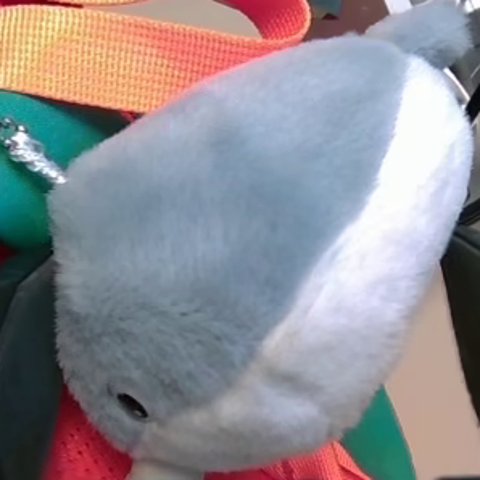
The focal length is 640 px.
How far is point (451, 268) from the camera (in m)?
0.112
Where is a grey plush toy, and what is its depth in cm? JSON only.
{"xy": [250, 240], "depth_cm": 10.2}
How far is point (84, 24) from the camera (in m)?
0.139
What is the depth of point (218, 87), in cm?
11.6
